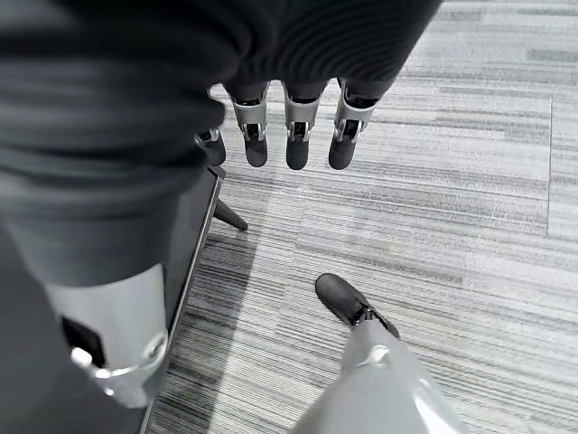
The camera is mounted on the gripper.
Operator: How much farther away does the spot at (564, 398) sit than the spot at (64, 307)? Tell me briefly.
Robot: 42.7 centimetres more distance.
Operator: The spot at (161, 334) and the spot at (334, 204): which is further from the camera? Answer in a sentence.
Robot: I think the spot at (334, 204).
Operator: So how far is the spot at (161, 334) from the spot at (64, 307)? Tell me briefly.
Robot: Around 2.6 centimetres.
